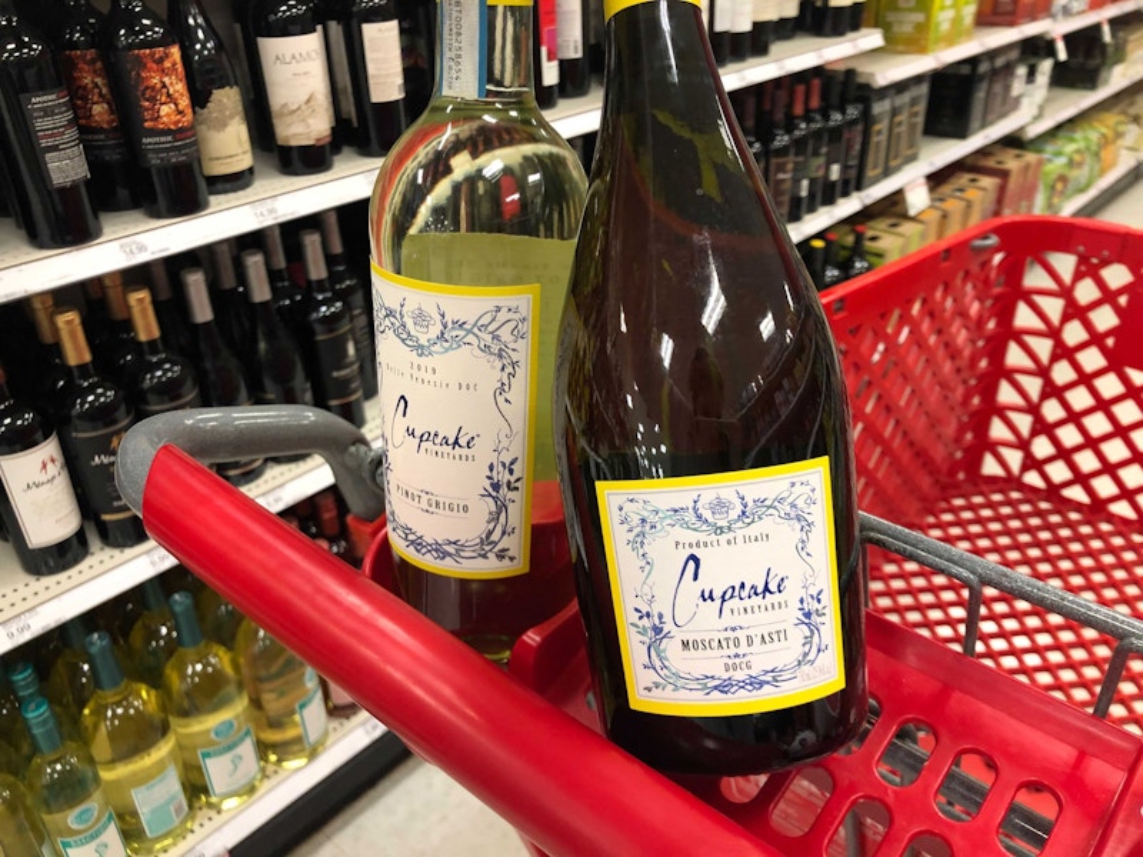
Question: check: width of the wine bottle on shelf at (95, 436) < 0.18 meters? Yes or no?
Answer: Yes

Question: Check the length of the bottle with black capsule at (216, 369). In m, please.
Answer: 0.3 meters

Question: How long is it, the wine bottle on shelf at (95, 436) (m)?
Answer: 0.3 meters

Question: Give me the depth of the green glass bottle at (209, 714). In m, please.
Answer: 1.8 meters

